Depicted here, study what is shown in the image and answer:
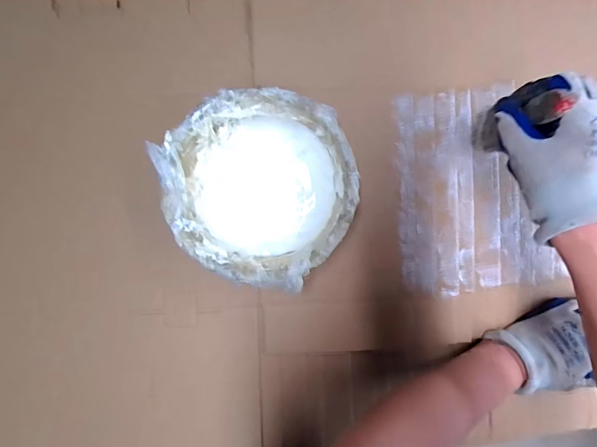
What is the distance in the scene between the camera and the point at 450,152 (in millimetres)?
415

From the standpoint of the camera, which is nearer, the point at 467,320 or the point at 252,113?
the point at 252,113

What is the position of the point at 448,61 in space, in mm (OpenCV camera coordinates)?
(186, -200, 426)

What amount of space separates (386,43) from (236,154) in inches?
9.10

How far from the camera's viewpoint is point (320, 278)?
43.4 centimetres

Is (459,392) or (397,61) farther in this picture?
(397,61)

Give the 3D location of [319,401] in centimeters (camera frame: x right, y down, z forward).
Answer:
(2.7, 22.1, 44.0)

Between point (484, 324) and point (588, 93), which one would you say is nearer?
point (588, 93)

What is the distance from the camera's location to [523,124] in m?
0.282

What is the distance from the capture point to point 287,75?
1.419 ft

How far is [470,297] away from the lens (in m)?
0.422

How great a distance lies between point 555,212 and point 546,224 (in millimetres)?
14

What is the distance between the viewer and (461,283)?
16.55 inches

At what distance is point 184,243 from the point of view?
36.7 cm

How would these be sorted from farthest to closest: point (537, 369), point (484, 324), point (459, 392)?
point (484, 324), point (537, 369), point (459, 392)

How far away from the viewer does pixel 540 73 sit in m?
0.424

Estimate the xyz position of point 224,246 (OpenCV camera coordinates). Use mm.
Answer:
(-78, 25, 388)

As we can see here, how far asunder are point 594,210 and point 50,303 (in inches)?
30.11

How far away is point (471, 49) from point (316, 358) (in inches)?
16.89

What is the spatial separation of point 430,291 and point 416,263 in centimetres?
3.8

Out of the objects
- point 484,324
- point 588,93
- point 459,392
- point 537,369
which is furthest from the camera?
point 484,324

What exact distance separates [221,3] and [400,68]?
9.18 inches

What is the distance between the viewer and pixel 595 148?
0.804ft
